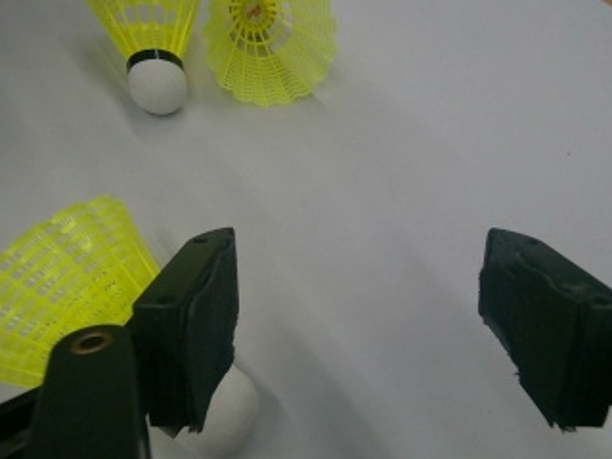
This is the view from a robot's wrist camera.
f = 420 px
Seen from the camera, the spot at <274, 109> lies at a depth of 22.0 cm.
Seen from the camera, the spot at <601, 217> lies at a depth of 19.8 cm.
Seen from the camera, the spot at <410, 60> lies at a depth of 25.1 cm.
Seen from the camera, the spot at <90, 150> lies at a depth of 19.7 cm.
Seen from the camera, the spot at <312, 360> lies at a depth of 15.2 cm.
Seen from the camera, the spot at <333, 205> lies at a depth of 18.9 cm.
